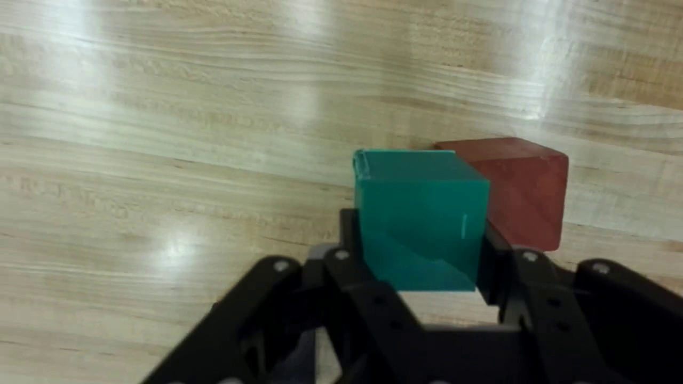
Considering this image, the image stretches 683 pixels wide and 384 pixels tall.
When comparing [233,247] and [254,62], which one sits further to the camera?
[233,247]

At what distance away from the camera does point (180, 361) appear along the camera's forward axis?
81 mm

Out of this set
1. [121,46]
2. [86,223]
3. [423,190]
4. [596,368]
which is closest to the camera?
[596,368]

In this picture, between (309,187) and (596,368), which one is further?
(309,187)

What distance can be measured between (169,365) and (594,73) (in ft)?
0.81

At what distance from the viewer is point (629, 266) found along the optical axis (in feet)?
0.85

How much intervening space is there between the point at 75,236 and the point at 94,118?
0.249 ft

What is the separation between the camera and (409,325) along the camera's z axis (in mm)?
86

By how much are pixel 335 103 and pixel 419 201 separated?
0.343 feet

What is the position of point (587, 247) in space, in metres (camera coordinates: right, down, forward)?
(0.158, 0.036, 0.253)

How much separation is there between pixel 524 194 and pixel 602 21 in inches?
4.43

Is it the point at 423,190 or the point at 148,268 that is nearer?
the point at 423,190

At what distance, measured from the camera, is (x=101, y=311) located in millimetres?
256

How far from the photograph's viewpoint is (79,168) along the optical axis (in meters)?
0.23

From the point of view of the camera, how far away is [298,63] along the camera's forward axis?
0.21 m

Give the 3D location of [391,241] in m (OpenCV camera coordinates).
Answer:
(0.018, 0.018, 0.141)

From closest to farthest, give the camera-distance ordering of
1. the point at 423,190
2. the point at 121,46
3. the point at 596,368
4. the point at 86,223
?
the point at 596,368, the point at 423,190, the point at 121,46, the point at 86,223

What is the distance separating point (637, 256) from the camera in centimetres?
25.6

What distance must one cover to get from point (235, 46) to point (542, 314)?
191mm

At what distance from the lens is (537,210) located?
0.611ft

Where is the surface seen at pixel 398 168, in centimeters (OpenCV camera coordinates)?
(2.2, -1.0, 15.3)

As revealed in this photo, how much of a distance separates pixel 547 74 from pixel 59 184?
28.8 cm

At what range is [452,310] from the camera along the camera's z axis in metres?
0.26
